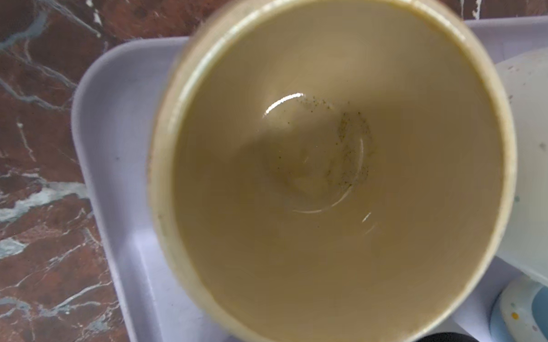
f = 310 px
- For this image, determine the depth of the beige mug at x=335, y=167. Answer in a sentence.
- It's about 14.1 cm away.
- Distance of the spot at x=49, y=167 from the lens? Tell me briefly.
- 15.9 cm or so.
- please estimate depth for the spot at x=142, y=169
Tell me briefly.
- 15.5 cm, roughly.
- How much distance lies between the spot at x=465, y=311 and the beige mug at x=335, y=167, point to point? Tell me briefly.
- Around 12.7 cm, point to point.
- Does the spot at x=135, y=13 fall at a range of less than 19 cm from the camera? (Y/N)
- Y.
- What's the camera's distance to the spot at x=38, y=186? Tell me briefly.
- Close to 15.9 cm.
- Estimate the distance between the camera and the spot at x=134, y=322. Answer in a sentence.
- I'd say 15.6 cm.
